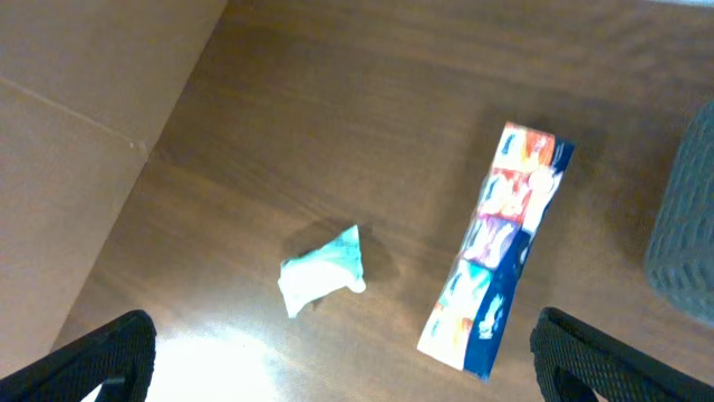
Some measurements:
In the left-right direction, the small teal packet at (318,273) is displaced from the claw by 1.9 in to the left.
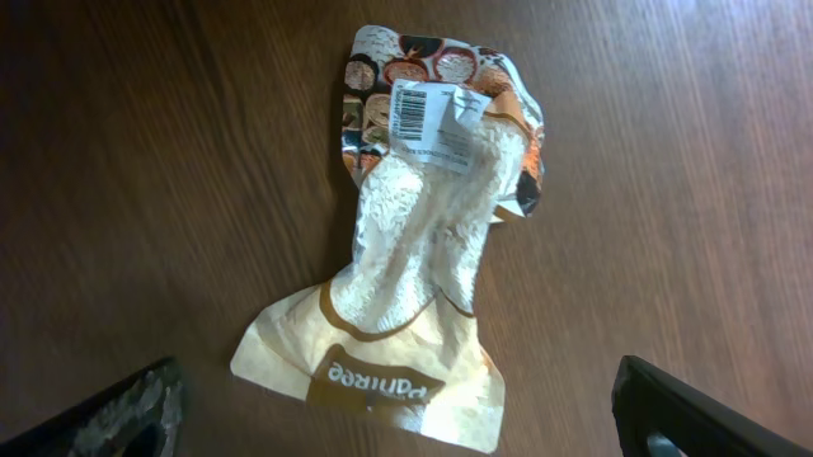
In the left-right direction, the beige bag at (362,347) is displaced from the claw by 0.8 in to the left.
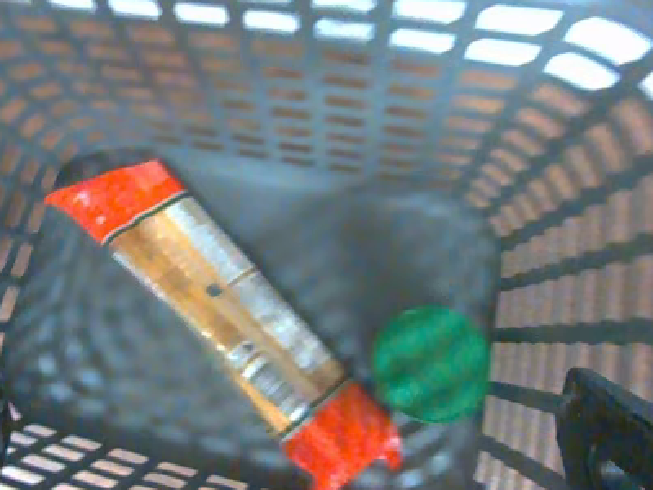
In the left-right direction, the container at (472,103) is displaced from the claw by 3.8 in to the right.
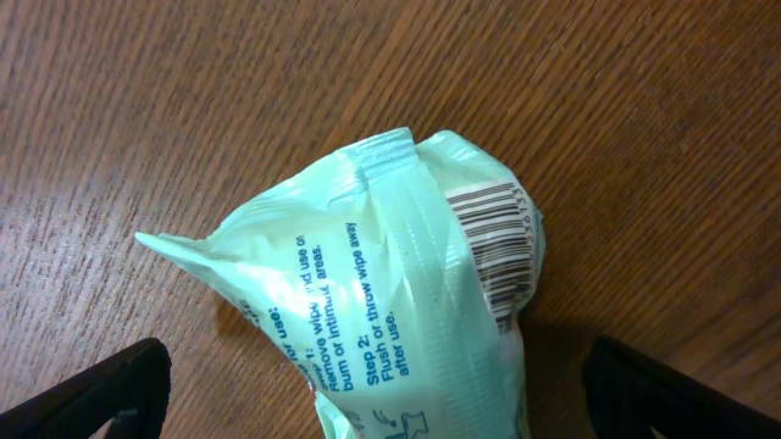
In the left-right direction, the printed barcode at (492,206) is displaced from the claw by 0.7 in to the right.
